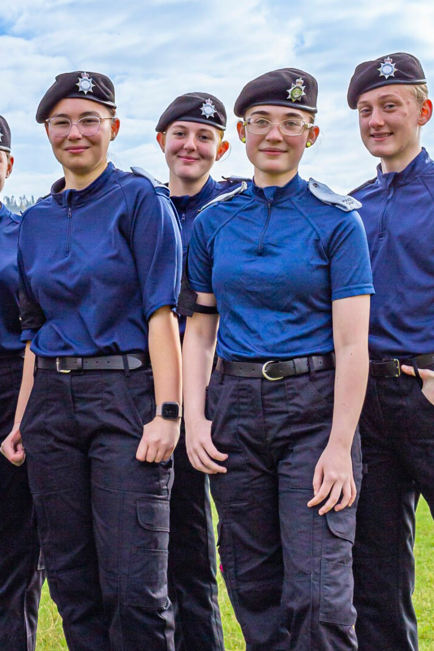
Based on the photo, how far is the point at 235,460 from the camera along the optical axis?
185 inches

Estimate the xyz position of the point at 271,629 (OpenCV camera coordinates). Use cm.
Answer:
(23, 132, 476)

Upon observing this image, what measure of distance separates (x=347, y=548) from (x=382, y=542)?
0.70 meters

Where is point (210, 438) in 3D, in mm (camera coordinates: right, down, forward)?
(-31, 493, 4772)

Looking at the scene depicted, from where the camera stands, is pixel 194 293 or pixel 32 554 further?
pixel 32 554

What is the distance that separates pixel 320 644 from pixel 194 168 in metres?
2.85

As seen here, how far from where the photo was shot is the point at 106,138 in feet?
17.0

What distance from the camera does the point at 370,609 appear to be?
527 cm

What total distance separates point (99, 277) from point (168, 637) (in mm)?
1679

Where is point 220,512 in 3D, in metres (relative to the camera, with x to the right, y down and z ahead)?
(0.01, 0.82, 4.80)

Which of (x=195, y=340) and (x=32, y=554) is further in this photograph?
(x=32, y=554)

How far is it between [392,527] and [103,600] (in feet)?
4.59

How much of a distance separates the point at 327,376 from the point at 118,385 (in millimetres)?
957

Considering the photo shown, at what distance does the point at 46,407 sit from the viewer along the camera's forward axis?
5023 mm

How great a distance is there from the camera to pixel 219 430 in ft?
15.5

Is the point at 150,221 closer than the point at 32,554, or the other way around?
the point at 150,221

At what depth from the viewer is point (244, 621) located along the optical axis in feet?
15.8

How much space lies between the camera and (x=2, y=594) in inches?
236

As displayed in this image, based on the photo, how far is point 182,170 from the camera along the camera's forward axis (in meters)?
6.20

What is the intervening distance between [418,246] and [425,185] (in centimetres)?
30

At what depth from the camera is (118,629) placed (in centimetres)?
495
